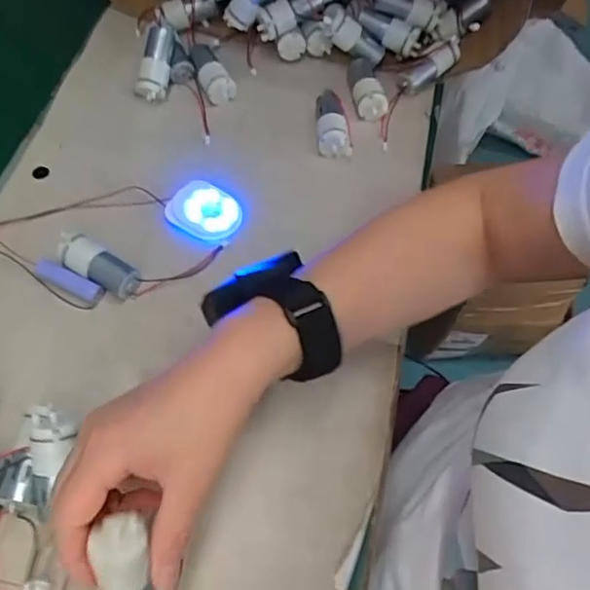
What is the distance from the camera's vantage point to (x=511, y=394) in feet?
0.843

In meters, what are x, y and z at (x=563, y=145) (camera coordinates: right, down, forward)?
(0.719, -0.401, 1.599)

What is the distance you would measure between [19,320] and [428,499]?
305mm

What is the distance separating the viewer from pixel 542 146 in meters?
1.594

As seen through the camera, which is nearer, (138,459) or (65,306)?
(138,459)

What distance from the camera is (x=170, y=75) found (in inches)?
21.77

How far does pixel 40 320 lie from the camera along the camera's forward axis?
16.72 inches

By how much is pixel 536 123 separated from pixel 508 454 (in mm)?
1480

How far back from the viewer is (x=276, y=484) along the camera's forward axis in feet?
1.198

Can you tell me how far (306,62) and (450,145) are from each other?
943 mm

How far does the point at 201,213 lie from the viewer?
471 mm

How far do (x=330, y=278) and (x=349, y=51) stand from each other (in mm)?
291

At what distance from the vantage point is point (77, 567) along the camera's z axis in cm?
27.8

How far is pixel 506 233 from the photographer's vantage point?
1.177 feet

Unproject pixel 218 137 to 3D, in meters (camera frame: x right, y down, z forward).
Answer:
(-0.066, -0.137, 0.519)

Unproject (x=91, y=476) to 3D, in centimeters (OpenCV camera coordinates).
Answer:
(-9.4, 8.3, 27.4)

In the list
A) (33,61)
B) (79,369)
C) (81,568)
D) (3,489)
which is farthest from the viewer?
(33,61)

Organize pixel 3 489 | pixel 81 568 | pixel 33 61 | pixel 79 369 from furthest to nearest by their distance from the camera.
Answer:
pixel 33 61
pixel 79 369
pixel 3 489
pixel 81 568

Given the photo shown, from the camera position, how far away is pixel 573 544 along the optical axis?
206mm

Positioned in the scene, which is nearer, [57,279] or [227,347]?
[227,347]

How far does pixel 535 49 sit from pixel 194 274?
1.225m

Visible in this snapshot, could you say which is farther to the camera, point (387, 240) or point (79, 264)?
point (79, 264)

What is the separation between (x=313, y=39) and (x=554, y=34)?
107.6cm
